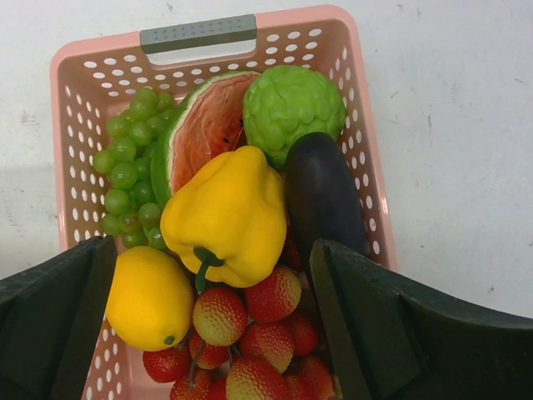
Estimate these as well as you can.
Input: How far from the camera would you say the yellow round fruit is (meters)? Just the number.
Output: 0.233
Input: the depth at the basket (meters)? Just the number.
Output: 0.258
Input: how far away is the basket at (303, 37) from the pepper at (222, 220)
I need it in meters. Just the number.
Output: 0.153
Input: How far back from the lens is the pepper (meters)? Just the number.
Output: 0.197
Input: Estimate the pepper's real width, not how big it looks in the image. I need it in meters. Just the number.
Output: 0.081
